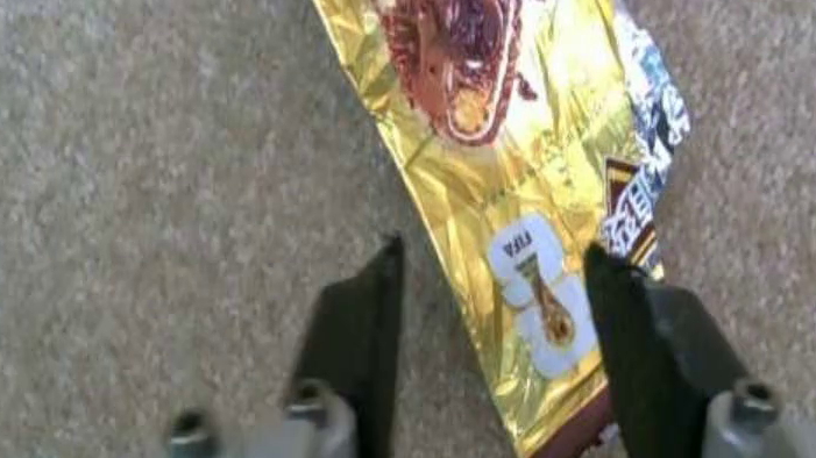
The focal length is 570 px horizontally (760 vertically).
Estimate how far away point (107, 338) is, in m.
0.151
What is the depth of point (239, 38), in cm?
15.5
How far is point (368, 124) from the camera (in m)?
0.156
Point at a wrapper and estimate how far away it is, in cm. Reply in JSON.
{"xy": [530, 113], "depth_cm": 14.6}
